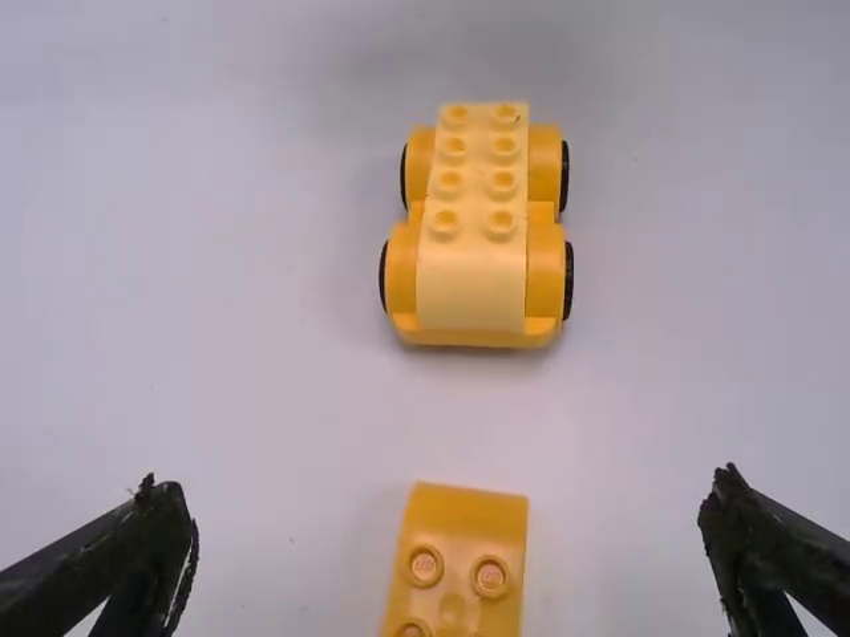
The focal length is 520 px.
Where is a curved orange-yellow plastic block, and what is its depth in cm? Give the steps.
Location: (458, 567)
Edge pixels: (395, 559), (524, 567)
Span in pixels = √((524 - 395)² + (567 - 559)²) = 129 px
Real span ≈ 3.1 cm
Depth = focal length · real span / span in pixels = 520 · 3.1 / 129 = 12.5 cm
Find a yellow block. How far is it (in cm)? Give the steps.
Location: (470, 258)
Edge pixels: (422, 216), (526, 218)
Span in pixels = √((526 - 422)² + (218 - 216)²) = 104 px
Real span ≈ 3.1 cm
Depth = focal length · real span / span in pixels = 520 · 3.1 / 104 = 15.5 cm
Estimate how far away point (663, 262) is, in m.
0.189
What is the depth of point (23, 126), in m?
0.272
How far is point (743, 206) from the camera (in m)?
0.199
